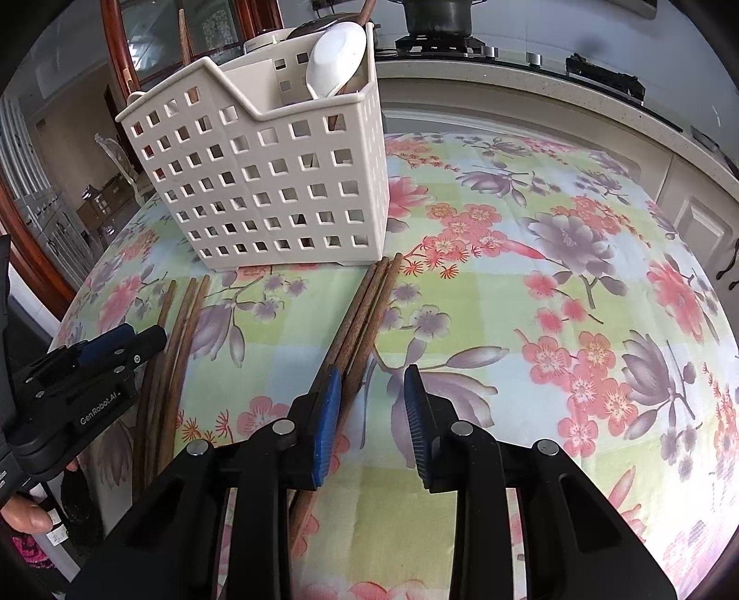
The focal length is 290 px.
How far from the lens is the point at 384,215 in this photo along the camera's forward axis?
0.184 metres

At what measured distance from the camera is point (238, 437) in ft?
0.408

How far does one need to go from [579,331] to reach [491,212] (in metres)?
0.120

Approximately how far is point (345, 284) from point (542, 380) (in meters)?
0.128

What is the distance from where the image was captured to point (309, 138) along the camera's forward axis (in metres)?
0.114

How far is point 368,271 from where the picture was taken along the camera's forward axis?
178 millimetres

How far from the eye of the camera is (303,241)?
17.2 centimetres

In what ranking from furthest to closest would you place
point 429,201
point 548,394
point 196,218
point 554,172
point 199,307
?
point 554,172
point 429,201
point 199,307
point 196,218
point 548,394

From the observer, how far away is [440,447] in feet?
0.225

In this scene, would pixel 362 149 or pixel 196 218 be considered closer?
pixel 362 149

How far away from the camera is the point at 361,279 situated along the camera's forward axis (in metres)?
0.178

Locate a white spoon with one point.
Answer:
(335,58)

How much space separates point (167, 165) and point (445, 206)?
0.679ft

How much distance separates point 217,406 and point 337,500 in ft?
0.275

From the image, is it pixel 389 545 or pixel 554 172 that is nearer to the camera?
pixel 389 545

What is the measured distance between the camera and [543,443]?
0.200 feet

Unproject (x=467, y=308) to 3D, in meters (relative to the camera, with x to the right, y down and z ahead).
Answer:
(0.054, 0.002, 0.156)

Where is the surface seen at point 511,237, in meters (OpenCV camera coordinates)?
(0.102, -0.050, 0.188)
